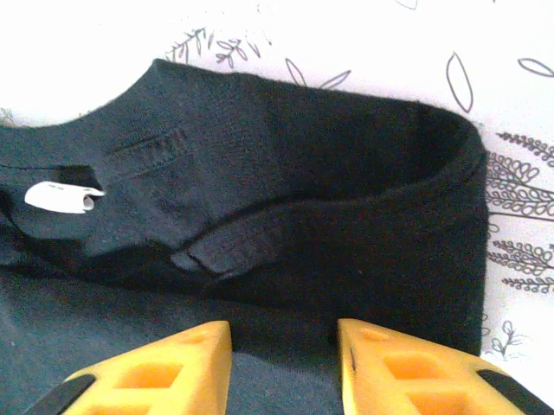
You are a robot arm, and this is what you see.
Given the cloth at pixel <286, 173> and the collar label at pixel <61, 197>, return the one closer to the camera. cloth
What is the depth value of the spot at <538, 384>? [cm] 8.5
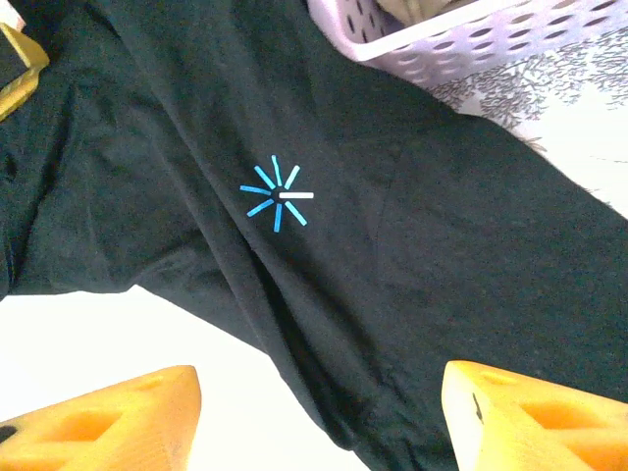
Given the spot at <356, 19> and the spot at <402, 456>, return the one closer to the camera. spot at <356, 19>
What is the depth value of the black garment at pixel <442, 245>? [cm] 21.6
